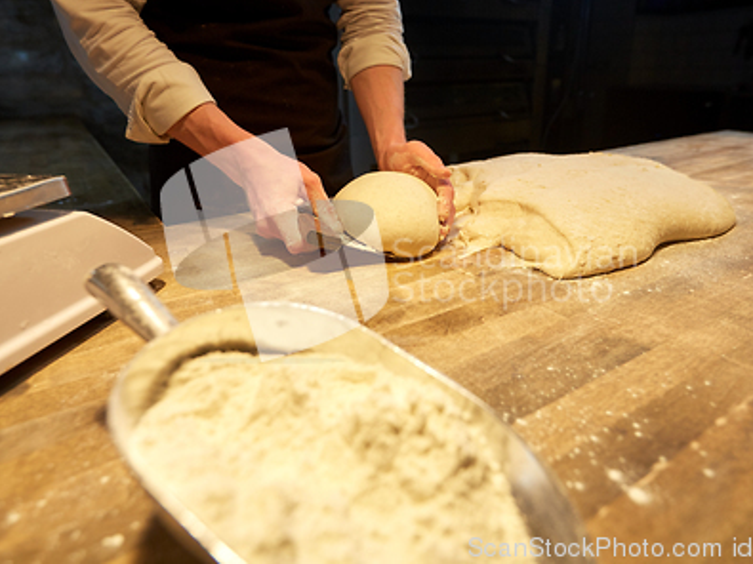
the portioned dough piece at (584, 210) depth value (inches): 31.1
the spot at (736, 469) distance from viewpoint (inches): 17.3
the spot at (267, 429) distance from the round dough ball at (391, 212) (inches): 15.5
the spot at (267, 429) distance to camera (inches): 15.9
